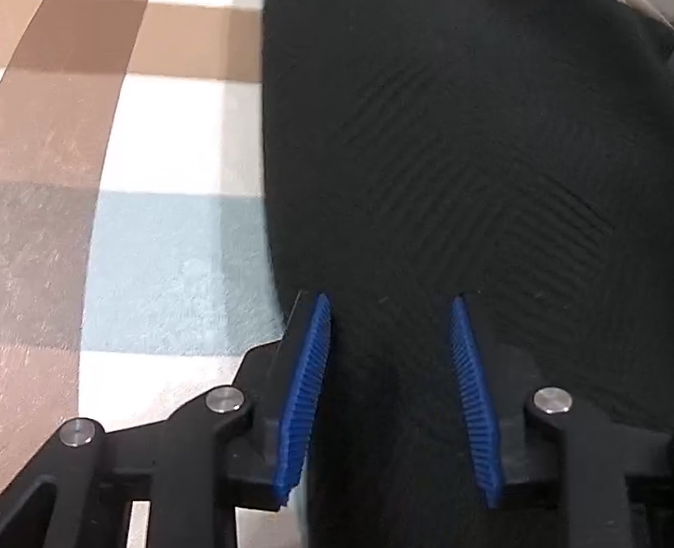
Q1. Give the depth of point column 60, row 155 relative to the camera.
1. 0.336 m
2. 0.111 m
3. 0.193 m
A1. 3. 0.193 m

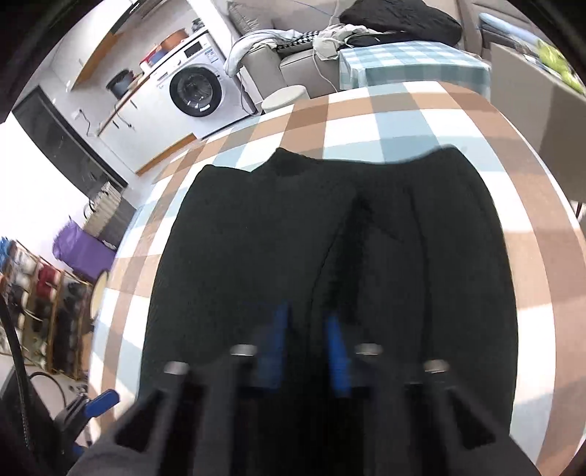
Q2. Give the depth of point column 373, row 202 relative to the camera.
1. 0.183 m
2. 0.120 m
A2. 1. 0.183 m

